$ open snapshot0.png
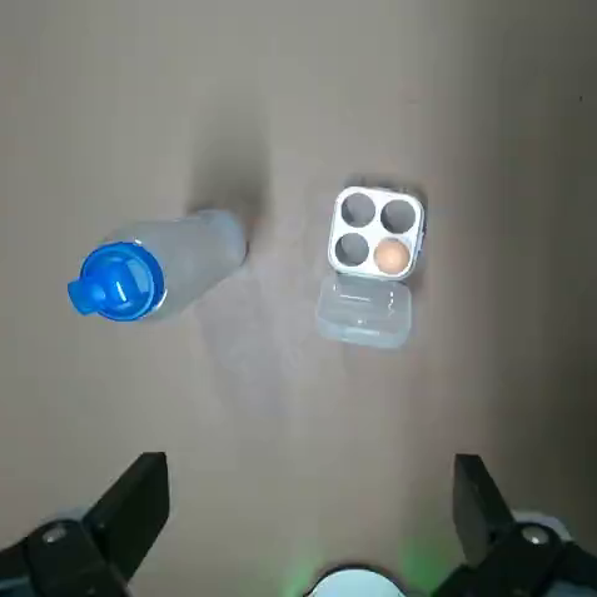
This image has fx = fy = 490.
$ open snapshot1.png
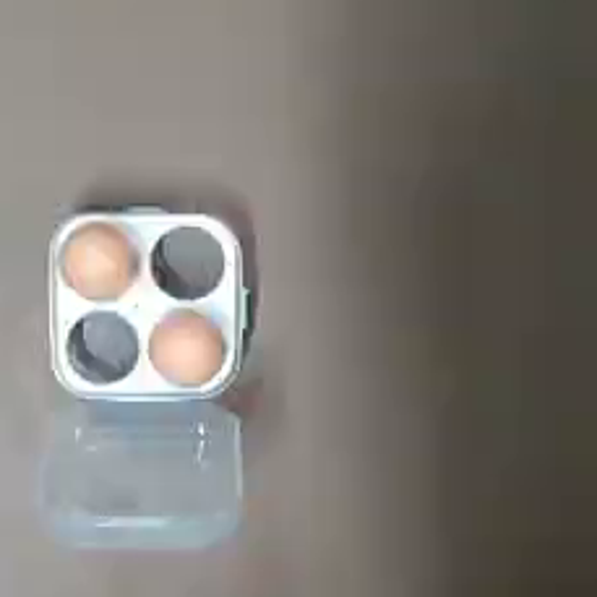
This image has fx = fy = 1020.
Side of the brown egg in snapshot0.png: right.
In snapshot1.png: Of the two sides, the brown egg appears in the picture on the left.
